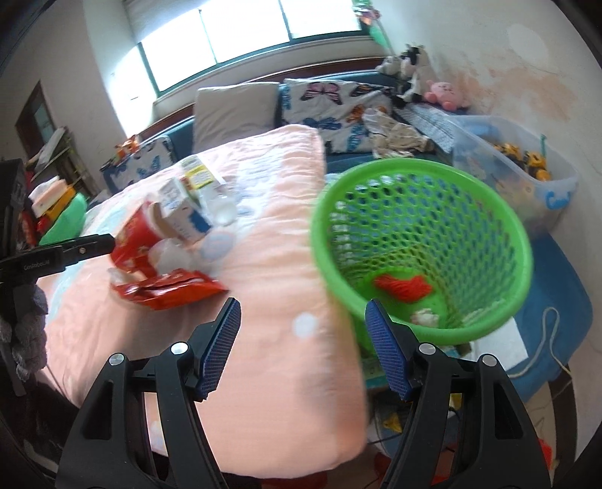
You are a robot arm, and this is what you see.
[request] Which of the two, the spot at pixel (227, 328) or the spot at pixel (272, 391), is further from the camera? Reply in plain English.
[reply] Between the spot at pixel (272, 391) and the spot at pixel (227, 328), the one that lies farther from the camera is the spot at pixel (272, 391).
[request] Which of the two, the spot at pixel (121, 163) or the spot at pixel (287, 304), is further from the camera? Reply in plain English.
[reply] Between the spot at pixel (287, 304) and the spot at pixel (121, 163), the one that lies farther from the camera is the spot at pixel (121, 163).
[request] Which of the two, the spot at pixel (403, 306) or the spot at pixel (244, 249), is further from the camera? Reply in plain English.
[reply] Between the spot at pixel (244, 249) and the spot at pixel (403, 306), the one that lies farther from the camera is the spot at pixel (403, 306).
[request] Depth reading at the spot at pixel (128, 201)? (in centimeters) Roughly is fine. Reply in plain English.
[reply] In camera coordinates, the spot at pixel (128, 201) has a depth of 55 centimetres.
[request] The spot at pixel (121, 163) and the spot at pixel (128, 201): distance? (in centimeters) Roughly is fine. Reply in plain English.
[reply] As the crow flies, the spot at pixel (121, 163) to the spot at pixel (128, 201) is 110 centimetres.
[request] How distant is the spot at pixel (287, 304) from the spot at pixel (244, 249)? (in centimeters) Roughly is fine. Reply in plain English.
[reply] Taking depth into account, the spot at pixel (244, 249) and the spot at pixel (287, 304) are 10 centimetres apart.
